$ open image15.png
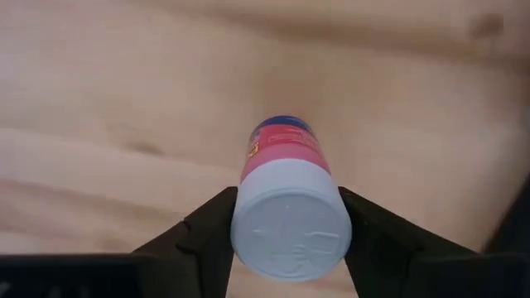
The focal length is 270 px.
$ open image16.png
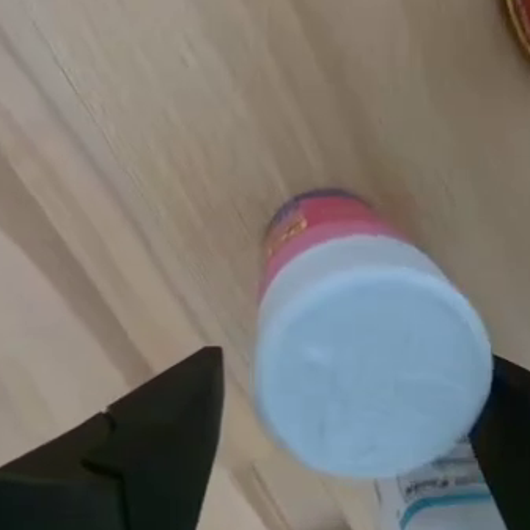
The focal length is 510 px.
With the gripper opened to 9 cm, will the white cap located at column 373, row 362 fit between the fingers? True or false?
true

